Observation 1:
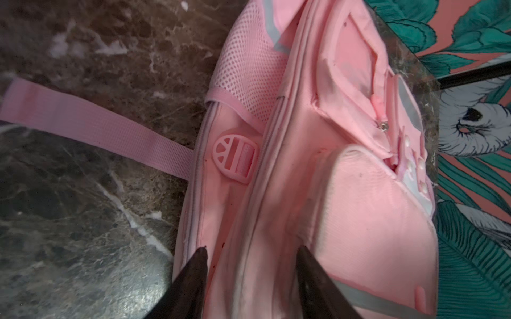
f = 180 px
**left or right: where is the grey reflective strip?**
Right

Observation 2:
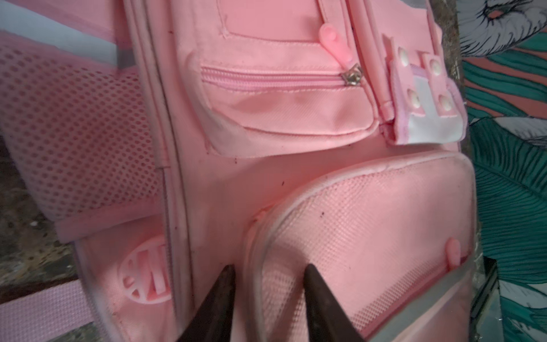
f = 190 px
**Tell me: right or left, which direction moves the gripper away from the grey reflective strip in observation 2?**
Right

